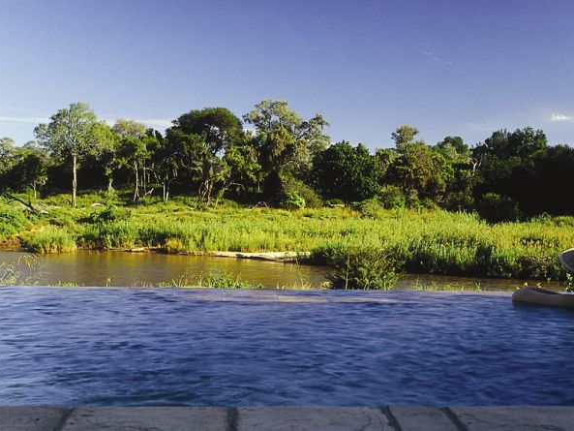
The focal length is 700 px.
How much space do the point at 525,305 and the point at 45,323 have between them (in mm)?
4536

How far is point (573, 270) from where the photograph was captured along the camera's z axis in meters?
6.32

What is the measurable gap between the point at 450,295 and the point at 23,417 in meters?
5.94

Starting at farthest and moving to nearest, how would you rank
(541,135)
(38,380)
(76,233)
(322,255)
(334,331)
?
1. (541,135)
2. (76,233)
3. (322,255)
4. (334,331)
5. (38,380)

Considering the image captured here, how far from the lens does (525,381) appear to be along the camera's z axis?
3.90m

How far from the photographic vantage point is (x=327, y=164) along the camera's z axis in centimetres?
4471

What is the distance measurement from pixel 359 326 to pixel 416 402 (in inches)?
87.8

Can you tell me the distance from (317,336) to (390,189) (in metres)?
38.3

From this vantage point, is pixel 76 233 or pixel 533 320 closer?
pixel 533 320

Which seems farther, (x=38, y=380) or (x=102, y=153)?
(x=102, y=153)

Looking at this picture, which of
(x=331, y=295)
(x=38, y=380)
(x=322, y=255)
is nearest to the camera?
(x=38, y=380)

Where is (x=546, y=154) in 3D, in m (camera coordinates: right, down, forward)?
(15.23, -3.58, 40.55)

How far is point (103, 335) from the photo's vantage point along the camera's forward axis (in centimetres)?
529

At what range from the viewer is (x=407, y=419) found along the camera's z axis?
2605 mm

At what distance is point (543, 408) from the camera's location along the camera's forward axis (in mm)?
2816

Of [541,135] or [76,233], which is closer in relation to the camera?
[76,233]

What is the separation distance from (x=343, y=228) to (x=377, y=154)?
77.7ft

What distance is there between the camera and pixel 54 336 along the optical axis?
5228 mm

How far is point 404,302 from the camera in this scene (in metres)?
7.20

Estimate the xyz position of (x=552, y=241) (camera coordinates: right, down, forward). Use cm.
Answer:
(775, 76, 2019)

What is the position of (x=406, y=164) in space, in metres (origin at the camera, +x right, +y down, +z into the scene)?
(7.63, -3.28, 44.58)

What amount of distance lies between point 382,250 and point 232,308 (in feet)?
32.9

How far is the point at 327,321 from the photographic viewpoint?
19.6ft
